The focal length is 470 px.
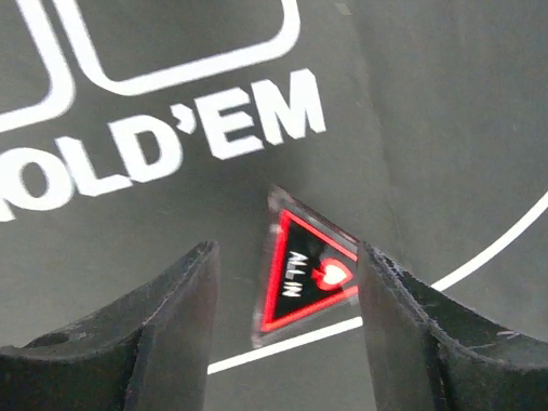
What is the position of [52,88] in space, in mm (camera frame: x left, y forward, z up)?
(73, 155, 39)

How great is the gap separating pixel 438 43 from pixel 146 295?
136 millimetres

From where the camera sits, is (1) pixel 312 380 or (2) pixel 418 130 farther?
(1) pixel 312 380

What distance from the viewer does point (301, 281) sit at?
7.62 inches

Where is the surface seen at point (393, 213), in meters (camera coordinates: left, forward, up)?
(-0.050, 0.196, -0.003)

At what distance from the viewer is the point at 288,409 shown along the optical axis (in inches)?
9.11

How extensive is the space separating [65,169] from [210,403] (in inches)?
4.97

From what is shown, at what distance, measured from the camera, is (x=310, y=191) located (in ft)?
0.61

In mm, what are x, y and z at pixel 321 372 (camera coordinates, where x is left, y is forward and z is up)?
(-23, 225, -80)

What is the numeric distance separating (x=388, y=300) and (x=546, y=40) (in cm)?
13.6

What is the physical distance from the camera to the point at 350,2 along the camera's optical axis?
0.520ft

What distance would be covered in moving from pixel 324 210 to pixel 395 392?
3.89 inches

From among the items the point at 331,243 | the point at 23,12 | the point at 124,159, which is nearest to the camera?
the point at 23,12

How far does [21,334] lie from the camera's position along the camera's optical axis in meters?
0.19

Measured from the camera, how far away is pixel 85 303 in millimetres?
190

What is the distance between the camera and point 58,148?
0.536 ft

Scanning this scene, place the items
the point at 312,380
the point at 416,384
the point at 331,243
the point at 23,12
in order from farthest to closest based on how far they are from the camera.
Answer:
the point at 312,380, the point at 331,243, the point at 23,12, the point at 416,384

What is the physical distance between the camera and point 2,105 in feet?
0.51

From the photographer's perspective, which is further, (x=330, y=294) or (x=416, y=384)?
(x=330, y=294)

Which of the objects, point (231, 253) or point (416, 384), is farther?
point (231, 253)

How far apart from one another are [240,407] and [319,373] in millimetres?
41

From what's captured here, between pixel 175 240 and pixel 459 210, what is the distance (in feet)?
0.39

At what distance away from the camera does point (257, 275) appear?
0.20 metres
